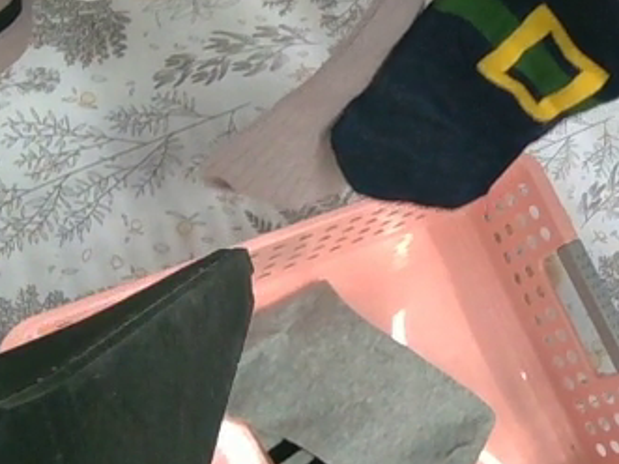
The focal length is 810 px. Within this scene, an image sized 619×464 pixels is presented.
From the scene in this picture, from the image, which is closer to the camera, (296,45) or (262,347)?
(262,347)

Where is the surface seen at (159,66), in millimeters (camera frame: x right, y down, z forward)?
(-90, -103, 523)

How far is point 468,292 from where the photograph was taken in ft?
1.700

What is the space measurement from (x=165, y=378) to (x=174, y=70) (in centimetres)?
42.8

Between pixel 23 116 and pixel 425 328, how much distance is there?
0.263m

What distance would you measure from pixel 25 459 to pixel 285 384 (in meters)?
0.380

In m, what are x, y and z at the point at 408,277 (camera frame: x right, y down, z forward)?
(0.064, 0.029, 0.512)

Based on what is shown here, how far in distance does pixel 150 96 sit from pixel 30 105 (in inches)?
2.53

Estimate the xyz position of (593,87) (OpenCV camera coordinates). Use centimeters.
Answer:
(8.2, -4.2, 22.2)

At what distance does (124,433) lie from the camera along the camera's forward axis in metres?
0.107

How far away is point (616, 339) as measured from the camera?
1.444 feet

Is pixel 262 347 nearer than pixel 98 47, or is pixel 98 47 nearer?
pixel 262 347

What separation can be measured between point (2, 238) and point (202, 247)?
0.333ft

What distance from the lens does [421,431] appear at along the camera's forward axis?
46.2cm

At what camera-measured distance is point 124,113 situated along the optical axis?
1.667 ft

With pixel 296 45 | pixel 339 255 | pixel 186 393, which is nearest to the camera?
pixel 186 393

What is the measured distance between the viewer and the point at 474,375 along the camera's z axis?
501mm

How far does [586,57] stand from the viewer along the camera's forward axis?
0.215 metres

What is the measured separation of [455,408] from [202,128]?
0.748 feet

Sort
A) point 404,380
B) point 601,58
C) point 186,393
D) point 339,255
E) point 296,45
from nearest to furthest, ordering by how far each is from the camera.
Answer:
point 186,393, point 601,58, point 404,380, point 339,255, point 296,45

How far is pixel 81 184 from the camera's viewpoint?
0.490 meters

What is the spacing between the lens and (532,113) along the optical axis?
0.238m

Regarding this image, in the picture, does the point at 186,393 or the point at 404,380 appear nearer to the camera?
the point at 186,393
